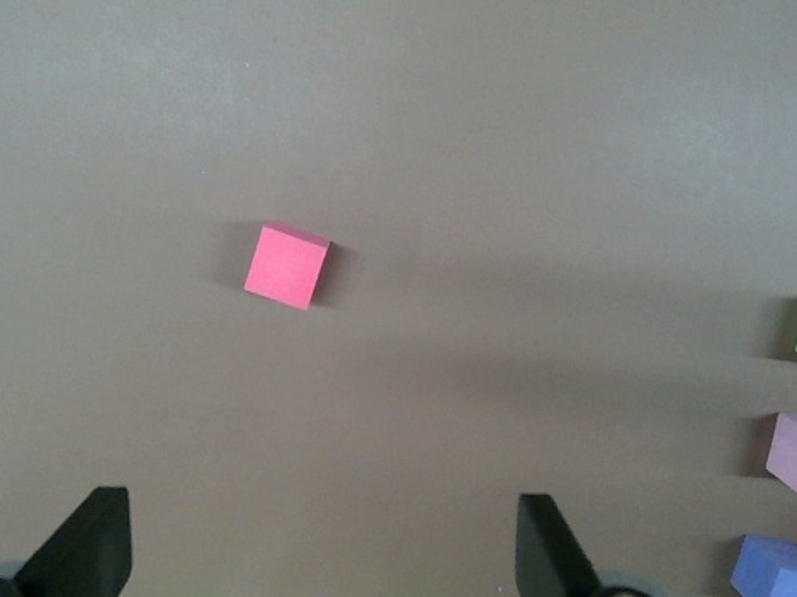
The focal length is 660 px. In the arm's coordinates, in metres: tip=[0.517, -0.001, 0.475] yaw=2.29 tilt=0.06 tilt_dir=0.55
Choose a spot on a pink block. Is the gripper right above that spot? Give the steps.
Pink block: pixel (289, 255)
Spot straight below the gripper: (360, 269)
Error right in the image ~ -0.060 m
Error up in the image ~ 0.021 m
Image right, in the arm's axes = (cos(yaw), sin(yaw)) = (cos(2.29), sin(2.29)) = (-0.659, 0.752)
Image up, in the arm's axes = (-sin(yaw), cos(yaw)) = (-0.752, -0.659)
Move = error right * image right + error up * image up = -0.060 * (-0.659, 0.752) + 0.021 * (-0.752, -0.659) = (0.024, -0.059) m
New position = tip + move = (0.517, -0.001) + (0.024, -0.059) = (0.541, -0.060) m
Length of the move = sqrt(0.024**2 + (-0.059)**2) = 0.064 m
Lined up (within 0.02 m)? 0.064 >= 0.02, so no
